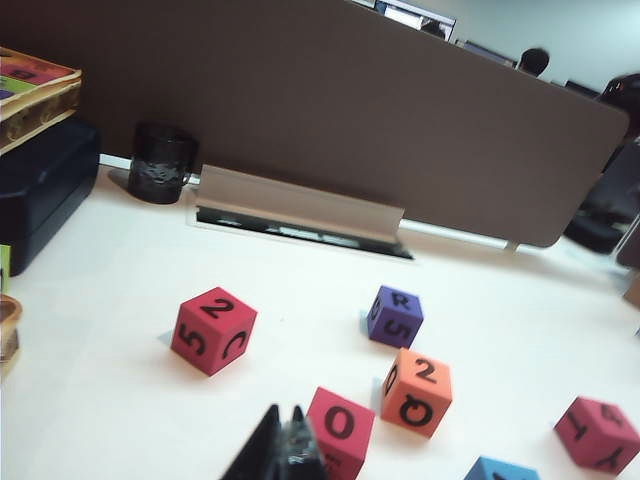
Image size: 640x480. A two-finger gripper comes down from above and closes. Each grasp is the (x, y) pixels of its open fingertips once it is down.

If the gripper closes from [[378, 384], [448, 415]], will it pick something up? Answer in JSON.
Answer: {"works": true}

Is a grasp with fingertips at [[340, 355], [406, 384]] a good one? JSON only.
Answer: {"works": false, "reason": "finger_hits_object"}

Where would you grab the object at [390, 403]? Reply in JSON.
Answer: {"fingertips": [[380, 368], [450, 426]]}

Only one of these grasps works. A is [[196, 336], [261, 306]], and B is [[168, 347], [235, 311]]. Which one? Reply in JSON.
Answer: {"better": "B", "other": "finger_hits_object"}

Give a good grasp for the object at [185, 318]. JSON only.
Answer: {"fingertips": [[177, 311], [250, 359]]}

